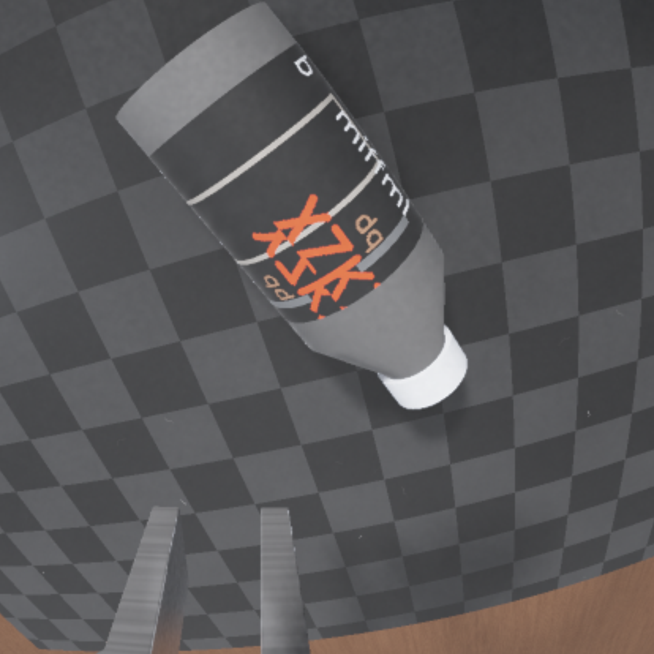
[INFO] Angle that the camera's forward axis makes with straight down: 29 degrees
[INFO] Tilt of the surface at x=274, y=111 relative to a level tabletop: 26 degrees
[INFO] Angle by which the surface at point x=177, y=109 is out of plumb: 77 degrees
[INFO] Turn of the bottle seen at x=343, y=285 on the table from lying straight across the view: 56 degrees
